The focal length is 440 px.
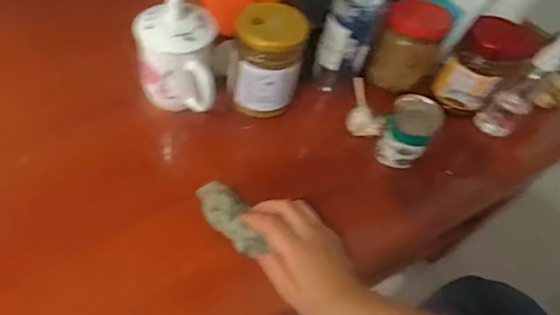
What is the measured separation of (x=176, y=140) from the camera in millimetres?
669

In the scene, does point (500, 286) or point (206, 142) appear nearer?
point (500, 286)

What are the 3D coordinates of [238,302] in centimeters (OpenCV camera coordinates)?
(-6.6, 21.5, 64.9)

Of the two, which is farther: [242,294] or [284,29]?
[242,294]

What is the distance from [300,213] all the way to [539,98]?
405mm

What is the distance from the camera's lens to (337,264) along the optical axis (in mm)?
421

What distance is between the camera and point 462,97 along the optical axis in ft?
1.968

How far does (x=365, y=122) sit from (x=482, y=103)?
152mm

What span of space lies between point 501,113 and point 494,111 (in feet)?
0.033

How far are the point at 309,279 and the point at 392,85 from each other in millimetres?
304

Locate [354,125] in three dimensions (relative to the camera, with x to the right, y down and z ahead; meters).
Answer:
(0.086, -0.038, 0.564)

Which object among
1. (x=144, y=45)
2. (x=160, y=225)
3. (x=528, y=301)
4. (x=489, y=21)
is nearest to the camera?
(x=144, y=45)

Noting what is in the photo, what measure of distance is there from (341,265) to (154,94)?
0.931 ft

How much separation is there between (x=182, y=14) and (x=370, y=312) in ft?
1.121

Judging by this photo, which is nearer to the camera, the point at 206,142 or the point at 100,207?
the point at 100,207

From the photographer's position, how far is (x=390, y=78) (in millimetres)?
599

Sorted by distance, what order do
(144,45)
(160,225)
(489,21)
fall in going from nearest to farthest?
(144,45) → (489,21) → (160,225)

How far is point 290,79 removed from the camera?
523 millimetres

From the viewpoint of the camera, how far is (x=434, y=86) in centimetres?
62.0

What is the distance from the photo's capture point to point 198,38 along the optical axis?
457 millimetres

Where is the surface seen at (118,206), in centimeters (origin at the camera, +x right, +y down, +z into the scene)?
(-23.8, 7.2, 61.1)

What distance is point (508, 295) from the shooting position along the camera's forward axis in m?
0.521

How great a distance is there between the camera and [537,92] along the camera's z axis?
0.645m
